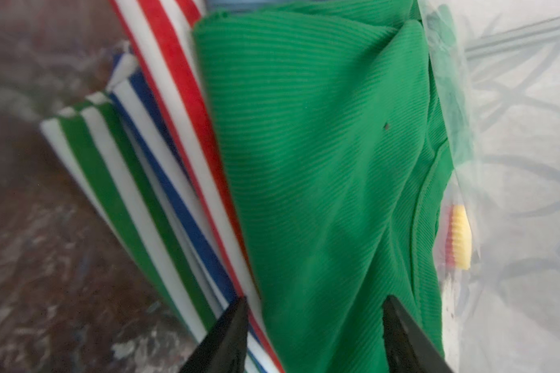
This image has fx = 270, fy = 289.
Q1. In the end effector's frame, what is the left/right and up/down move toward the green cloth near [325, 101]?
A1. Right 0.1 in, up 2.4 in.

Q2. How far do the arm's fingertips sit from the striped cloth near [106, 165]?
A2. Approximately 3.1 in.

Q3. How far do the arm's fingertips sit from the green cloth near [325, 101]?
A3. Approximately 2.7 in.

